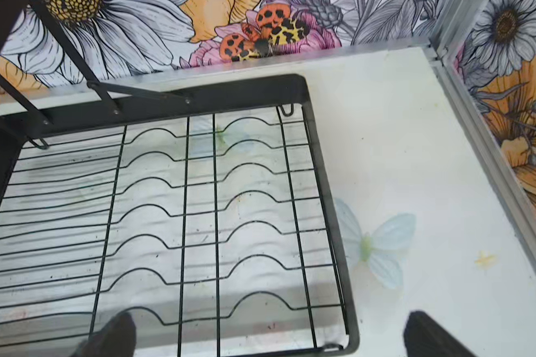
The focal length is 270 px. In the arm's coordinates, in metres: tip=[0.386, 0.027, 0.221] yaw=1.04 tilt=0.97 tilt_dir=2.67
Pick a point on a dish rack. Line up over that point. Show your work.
Dish rack: at (148, 203)
Where the gripper would land: (285, 331)
Gap right in the image ≈ -0.158 m
Gap up in the image ≈ 0.127 m
Image right, in the arm's axes = (cos(yaw), sin(yaw)) = (cos(1.04), sin(1.04)) = (0.506, 0.862)
Image up, in the arm's axes = (-sin(yaw), cos(yaw)) = (-0.862, 0.506)
Move = gap right * image right + gap up * image up = -0.158 * (0.506, 0.862) + 0.127 * (-0.862, 0.506) = (-0.189, -0.072) m
Target = tip + move = (0.386, 0.027) + (-0.189, -0.072) = (0.197, -0.045) m
Length of the move = sqrt((-0.189)^2 + (-0.072)^2) = 0.202 m
Lined up already (within 0.02 m)? 0.202 >= 0.02, so no
